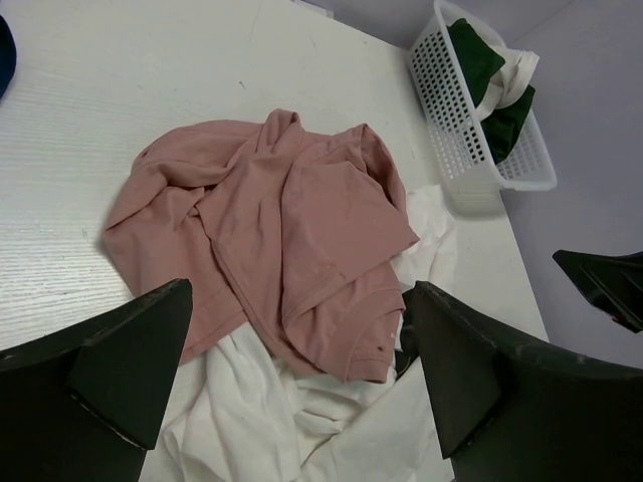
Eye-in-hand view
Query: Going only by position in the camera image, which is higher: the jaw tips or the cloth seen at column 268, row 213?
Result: In the camera image, the cloth seen at column 268, row 213 appears higher than the jaw tips.
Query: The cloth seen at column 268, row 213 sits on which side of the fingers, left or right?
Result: For the cloth seen at column 268, row 213, it's left.
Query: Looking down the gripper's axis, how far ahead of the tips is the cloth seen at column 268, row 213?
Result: About 19.2cm along the axis.
